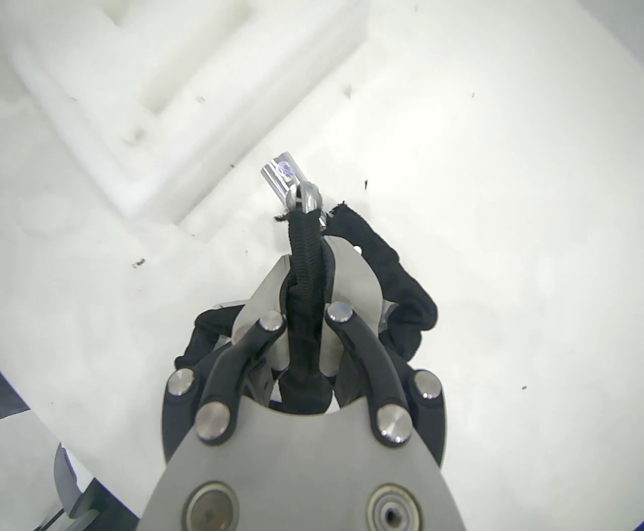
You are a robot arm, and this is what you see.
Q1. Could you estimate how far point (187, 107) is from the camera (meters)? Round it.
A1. I'd estimate 0.15 m.

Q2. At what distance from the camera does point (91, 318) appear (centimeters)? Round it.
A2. Depth: 20 cm.

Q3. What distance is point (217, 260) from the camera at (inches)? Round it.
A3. It's 7 in away.

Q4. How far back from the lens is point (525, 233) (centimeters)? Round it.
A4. 17 cm.

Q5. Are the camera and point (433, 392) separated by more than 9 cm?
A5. no

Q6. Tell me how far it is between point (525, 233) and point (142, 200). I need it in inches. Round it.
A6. About 10 in, straight-line.

